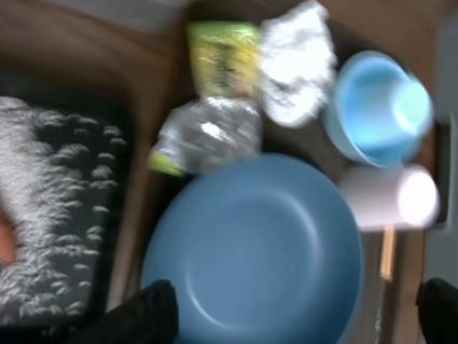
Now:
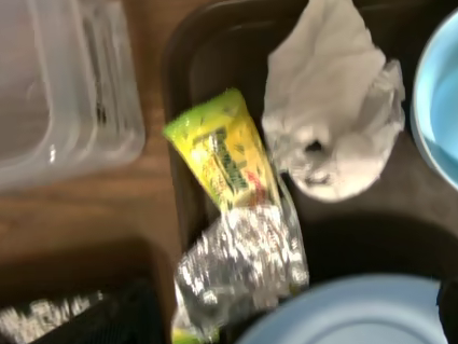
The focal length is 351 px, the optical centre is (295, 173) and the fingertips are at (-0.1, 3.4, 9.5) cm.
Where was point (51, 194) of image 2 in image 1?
[60, 18]
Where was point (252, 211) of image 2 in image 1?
[238, 103]
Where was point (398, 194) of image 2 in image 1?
[304, 140]
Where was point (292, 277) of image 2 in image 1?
[250, 152]
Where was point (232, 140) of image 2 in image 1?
[235, 56]
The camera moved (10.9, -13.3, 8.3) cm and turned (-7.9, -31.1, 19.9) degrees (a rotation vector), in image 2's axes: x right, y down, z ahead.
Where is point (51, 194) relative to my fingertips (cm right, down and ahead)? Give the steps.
In image 1: (60, 18)
Lens distortion: small
With the camera's turn undone = (60, 18) rotated by (7.9, 31.1, -19.9) degrees = (232, 43)
Shift in x = 232 - 51 = 181 px
Pixels from centre = 232 - 295 = -63 px
Depth = (focal length × move right - pixels from centre × move ahead) / shift = (351 × 10.9 - (-63) × 8.3) / 181 = (3825.9 - (-522.9)) / 181 = 4348.8 / 181 = 24.0 cm
Right of the camera ≈ -16.9 cm
Down from the camera ≈ 1.5 cm
From the fingertips = (right, down, depth) - fingertips = (-16.9, 1.5, 24.0) - (-0.1, 3.4, 9.5) = (-16.8, -1.9, 14.5) cm
If I closed now, would that point be between the fingertips? no
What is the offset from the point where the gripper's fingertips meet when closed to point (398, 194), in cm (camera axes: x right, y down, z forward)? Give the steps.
In image 1: (304, 140)
Lens distortion: small
With the camera's turn undone = (304, 140) rotated by (7.9, 31.1, -19.9) degrees = (493, 40)
Shift in y = 40 - 194 = -154 px
Pixels from centre = 40 - 173 = -133 px
Depth = (focal length × move down - pixels from centre × move ahead) / shift = (351 × (-13.3) - (-133) × 8.3) / (-154) = (-4668.3 - (-1103.9)) / (-154) = -3564.4 / (-154) = 23.1 cm
Right of the camera = (x - centre x) × depth / focal length = (398 - 295) × 23.1 / 351 = 6.8 cm
Down from the camera = (y - centre y) × depth / focal length = (194 - 173) × 23.1 / 351 = 1.4 cm
From the fingertips = (right, down, depth) - fingertips = (6.8, 1.4, 23.1) - (-0.1, 3.4, 9.5) = (6.9, -2.0, 13.6) cm
If I closed now, would that point be between the fingertips? no
